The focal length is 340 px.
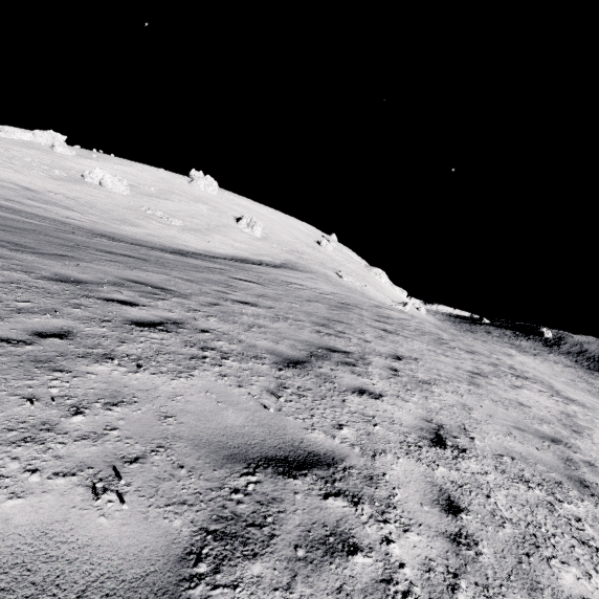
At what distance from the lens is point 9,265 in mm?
5535

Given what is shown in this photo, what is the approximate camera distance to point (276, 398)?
12.2 feet

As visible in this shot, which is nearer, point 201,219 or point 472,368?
point 472,368

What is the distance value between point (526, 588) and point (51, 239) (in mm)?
13886

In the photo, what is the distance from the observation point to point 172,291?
7.45 m

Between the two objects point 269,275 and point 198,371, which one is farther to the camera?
point 269,275

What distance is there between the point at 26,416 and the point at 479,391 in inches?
333

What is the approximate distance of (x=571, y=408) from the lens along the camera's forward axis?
11421 millimetres

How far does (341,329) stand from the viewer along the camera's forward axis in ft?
31.3

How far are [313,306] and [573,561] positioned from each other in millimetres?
10075

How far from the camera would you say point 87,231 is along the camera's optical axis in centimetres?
2093

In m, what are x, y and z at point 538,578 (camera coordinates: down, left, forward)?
(1.95, -1.67, 2.44)

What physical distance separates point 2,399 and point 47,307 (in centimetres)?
229

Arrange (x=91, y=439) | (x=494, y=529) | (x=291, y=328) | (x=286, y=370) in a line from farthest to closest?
1. (x=291, y=328)
2. (x=286, y=370)
3. (x=494, y=529)
4. (x=91, y=439)

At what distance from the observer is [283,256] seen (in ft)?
190

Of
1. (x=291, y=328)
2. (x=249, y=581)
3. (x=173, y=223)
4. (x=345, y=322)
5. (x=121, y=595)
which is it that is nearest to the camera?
(x=121, y=595)

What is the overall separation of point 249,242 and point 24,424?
188 ft

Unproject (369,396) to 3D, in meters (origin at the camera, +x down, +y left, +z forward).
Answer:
(1.36, -0.98, 4.80)

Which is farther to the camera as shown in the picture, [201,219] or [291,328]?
[201,219]

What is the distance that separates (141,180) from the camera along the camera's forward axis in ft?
211

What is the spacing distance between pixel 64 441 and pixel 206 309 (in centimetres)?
476

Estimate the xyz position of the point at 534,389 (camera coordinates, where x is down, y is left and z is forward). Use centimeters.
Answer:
(324, -854, 1249)

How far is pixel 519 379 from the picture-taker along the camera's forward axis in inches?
529
